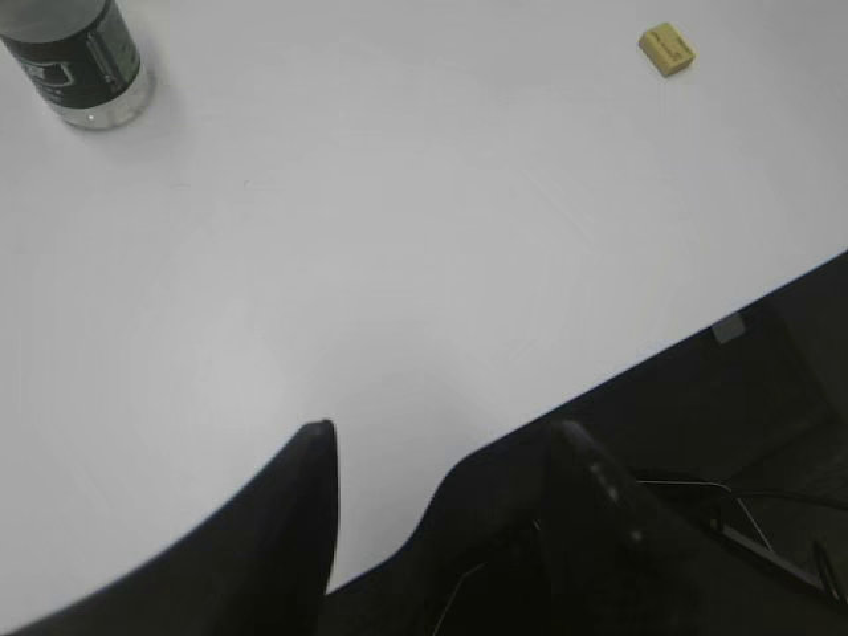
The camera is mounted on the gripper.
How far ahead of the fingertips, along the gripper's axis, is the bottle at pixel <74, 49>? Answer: ~24.0 cm.
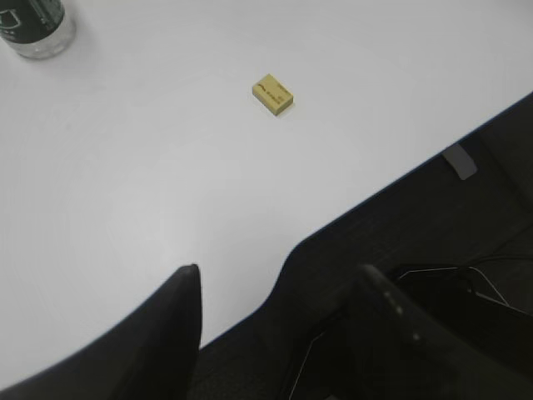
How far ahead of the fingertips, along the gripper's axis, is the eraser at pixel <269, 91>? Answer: ~25.8 cm.
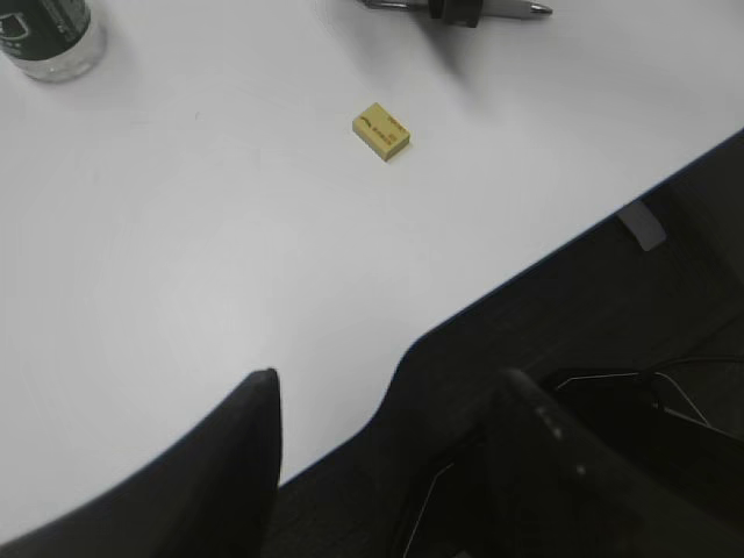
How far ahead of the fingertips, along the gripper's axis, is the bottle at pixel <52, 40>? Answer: ~25.7 cm.
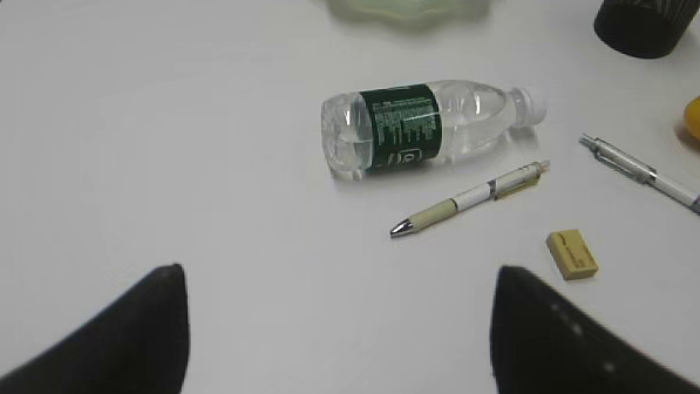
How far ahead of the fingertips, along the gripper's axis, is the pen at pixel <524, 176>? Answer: ~31.0 cm.
